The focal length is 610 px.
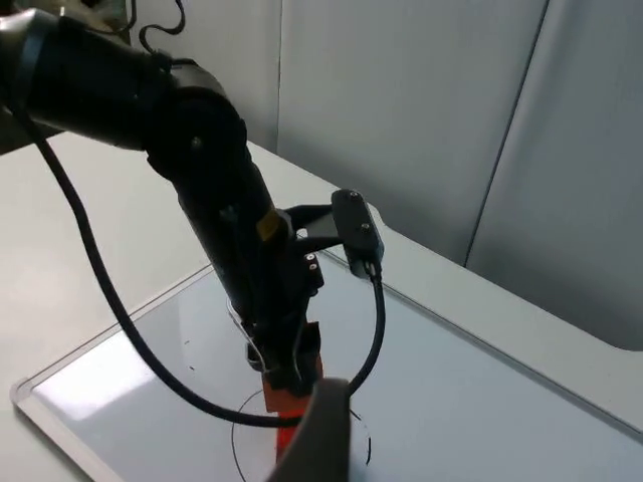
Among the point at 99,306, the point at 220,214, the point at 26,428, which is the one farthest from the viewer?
the point at 99,306

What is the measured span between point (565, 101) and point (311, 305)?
37.4 centimetres

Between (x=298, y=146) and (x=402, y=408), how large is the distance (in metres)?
0.540

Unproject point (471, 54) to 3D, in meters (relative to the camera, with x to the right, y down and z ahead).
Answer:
(0.185, -0.249, 0.753)

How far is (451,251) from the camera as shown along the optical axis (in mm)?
914

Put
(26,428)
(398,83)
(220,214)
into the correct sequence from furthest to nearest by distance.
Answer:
(398,83)
(26,428)
(220,214)

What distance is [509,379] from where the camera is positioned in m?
0.678

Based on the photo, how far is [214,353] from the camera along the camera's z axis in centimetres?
66.5

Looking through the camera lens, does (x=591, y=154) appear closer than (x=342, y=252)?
Yes

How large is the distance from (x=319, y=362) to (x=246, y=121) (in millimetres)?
711

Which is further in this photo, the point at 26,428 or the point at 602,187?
the point at 602,187

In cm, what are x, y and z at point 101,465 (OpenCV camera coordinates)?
(-19.7, 18.7, 55.7)

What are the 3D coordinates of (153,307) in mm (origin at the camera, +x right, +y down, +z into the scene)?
(-193, 57, 709)

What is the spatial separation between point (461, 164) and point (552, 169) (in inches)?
4.88

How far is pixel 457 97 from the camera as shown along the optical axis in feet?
2.602

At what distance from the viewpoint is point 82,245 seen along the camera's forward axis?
78.9 cm

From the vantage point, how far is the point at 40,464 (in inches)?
21.92

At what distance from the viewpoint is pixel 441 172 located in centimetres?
86.2

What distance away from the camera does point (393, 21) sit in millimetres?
803

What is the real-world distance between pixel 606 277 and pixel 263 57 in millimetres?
608

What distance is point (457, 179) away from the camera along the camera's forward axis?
849mm

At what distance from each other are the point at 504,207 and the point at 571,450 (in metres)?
0.332

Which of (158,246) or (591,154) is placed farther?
(158,246)
